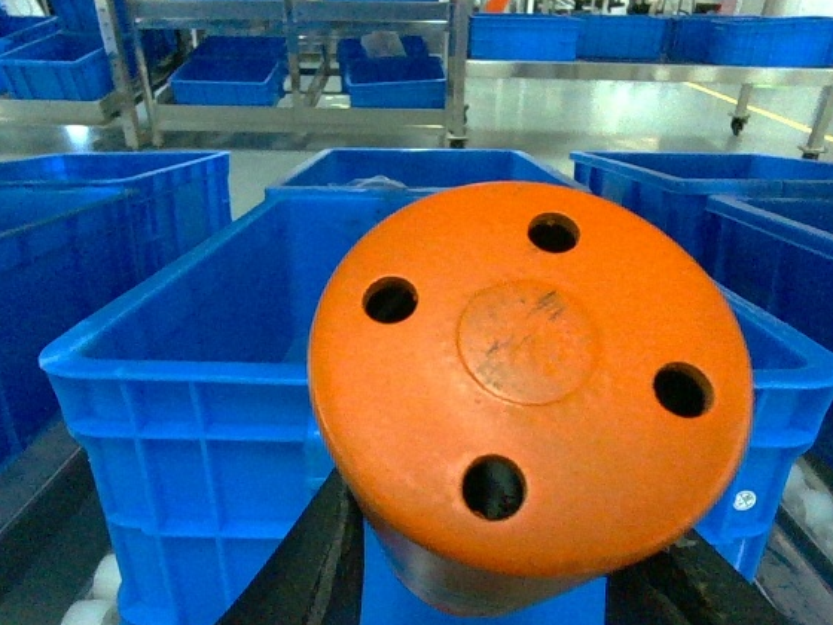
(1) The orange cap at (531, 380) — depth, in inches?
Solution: About 2.4 inches.
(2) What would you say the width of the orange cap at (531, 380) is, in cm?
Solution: About 4.6 centimeters.
